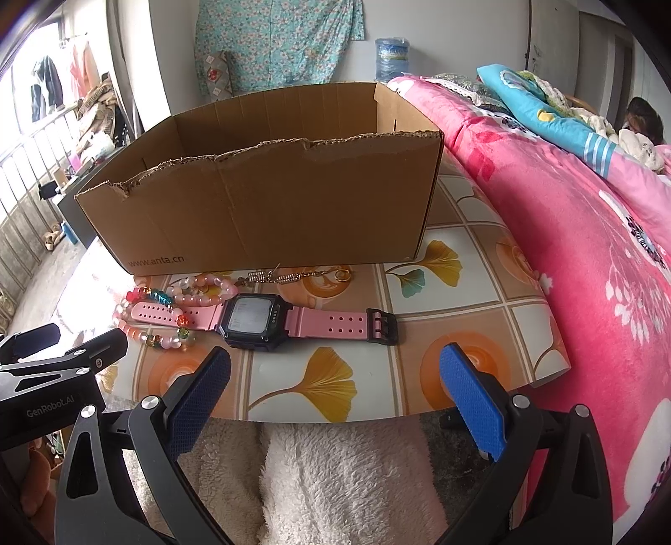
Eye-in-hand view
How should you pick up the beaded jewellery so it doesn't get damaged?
Grip it gently and avoid tugging the string
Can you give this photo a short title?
Gripper over a tabletop in a bedroom
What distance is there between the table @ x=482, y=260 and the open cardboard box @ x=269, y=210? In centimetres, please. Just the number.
18.7
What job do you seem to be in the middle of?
Probably putting the watch and jewellery into the box
